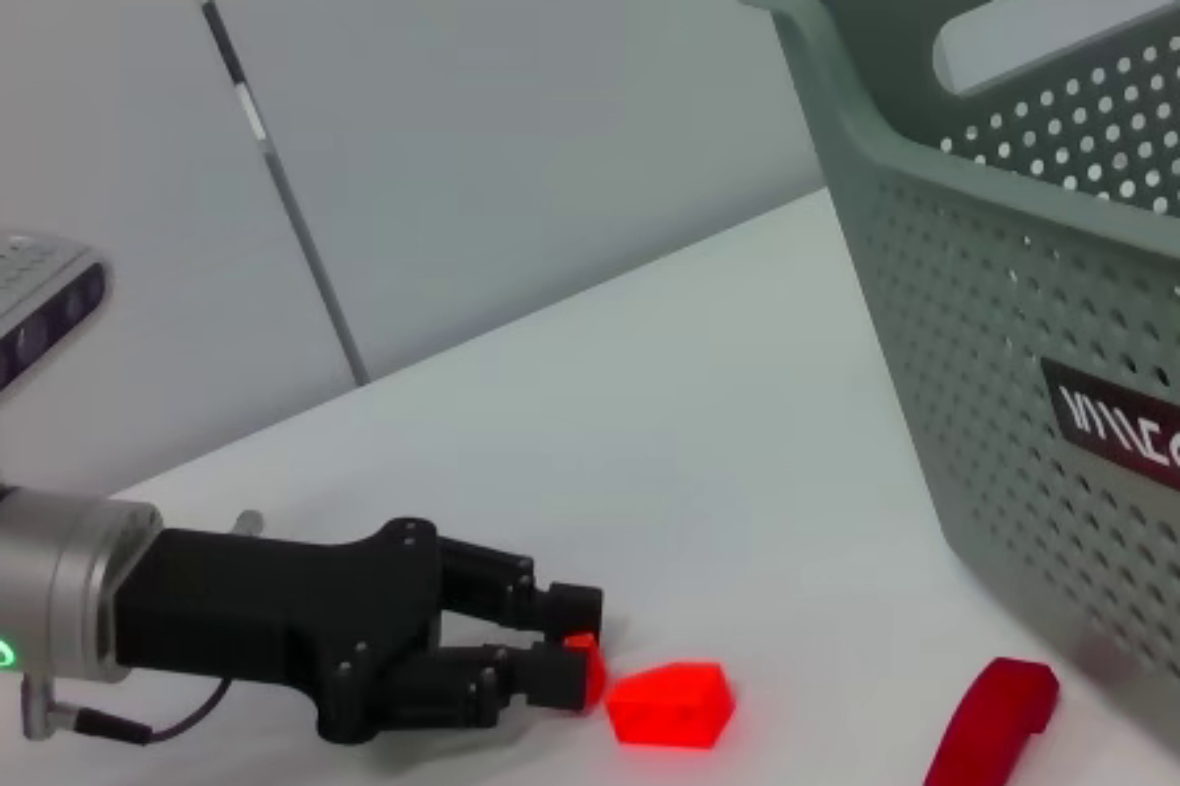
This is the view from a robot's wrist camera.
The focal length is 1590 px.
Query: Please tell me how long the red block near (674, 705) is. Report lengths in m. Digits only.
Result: 0.038
